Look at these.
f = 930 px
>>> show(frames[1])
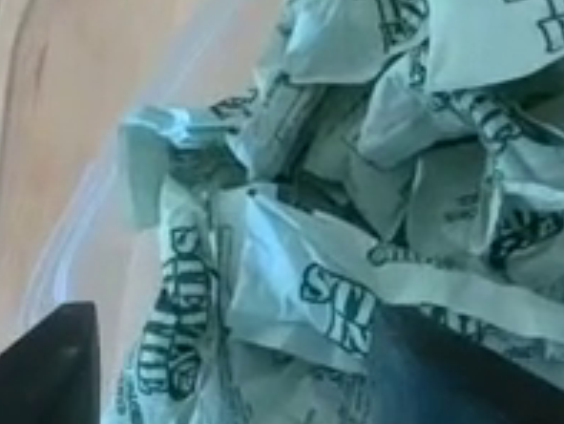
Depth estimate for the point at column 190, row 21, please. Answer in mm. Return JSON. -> {"value_mm": 239}
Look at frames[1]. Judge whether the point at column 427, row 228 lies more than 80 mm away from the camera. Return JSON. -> {"value": true}
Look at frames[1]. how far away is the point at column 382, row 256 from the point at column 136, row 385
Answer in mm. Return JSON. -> {"value_mm": 46}
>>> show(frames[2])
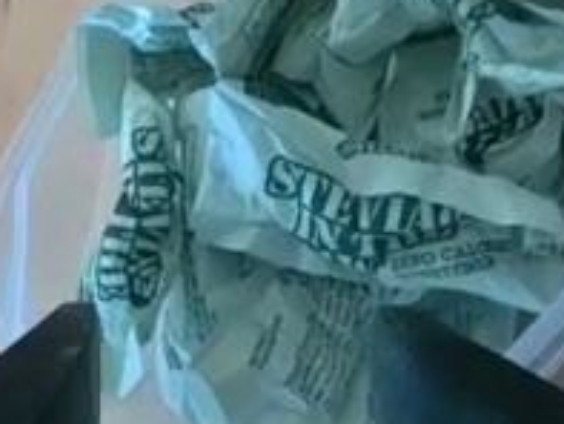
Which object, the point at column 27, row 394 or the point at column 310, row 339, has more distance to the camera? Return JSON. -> {"value": "point at column 310, row 339"}
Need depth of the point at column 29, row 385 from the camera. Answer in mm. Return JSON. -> {"value_mm": 81}
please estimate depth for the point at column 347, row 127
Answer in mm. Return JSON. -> {"value_mm": 145}
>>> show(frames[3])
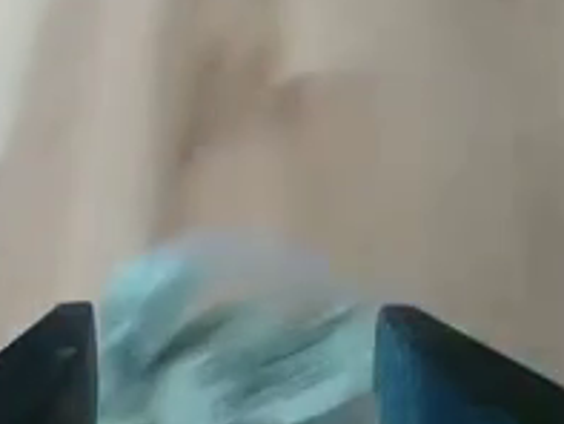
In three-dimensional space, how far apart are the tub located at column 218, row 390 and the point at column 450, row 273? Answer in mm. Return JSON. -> {"value_mm": 82}
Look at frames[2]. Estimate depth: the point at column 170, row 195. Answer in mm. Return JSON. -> {"value_mm": 148}
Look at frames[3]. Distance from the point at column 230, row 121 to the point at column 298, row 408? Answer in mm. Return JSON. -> {"value_mm": 152}
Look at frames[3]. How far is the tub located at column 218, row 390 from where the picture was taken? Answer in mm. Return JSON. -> {"value_mm": 218}
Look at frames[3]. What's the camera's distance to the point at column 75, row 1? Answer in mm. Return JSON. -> {"value_mm": 417}
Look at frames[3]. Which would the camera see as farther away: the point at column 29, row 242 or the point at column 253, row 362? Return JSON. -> {"value": "point at column 29, row 242"}
